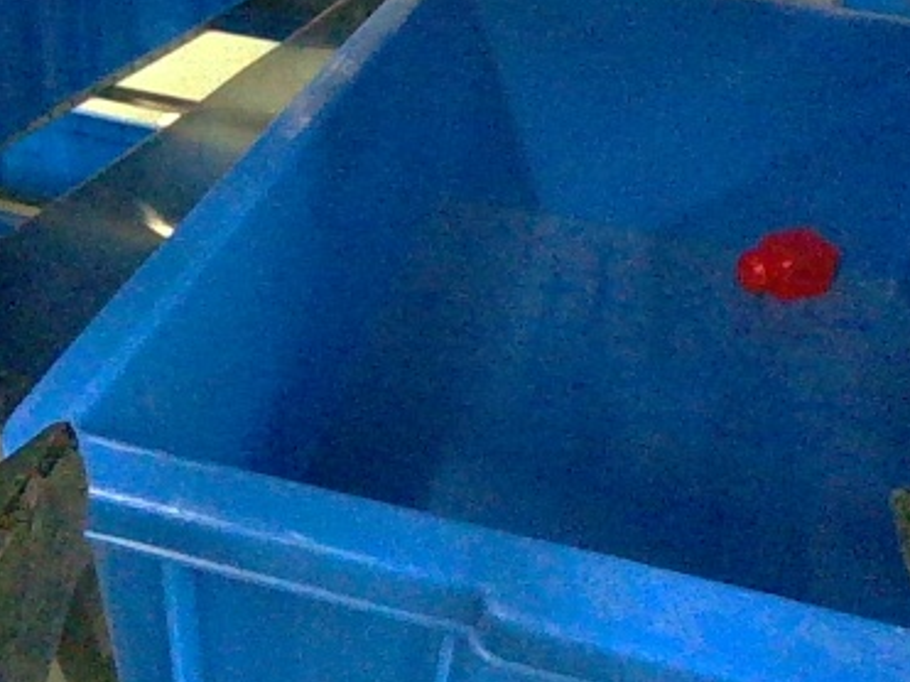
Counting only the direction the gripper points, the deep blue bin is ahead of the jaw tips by 6 centimeters.
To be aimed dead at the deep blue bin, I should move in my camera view down.
